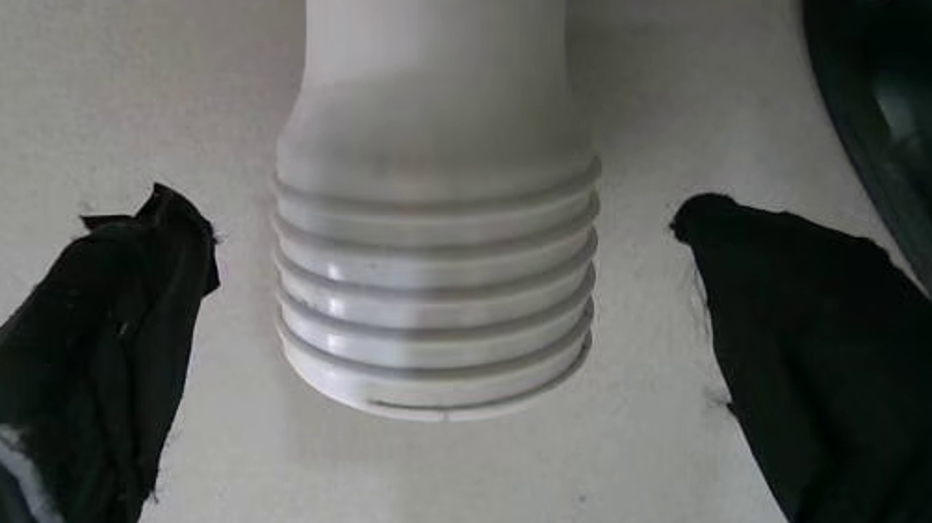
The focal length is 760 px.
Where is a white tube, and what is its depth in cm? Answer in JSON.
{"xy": [437, 165], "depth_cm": 9.0}
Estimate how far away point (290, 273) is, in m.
0.100
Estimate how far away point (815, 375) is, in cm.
6.9
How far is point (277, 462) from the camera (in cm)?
16.1
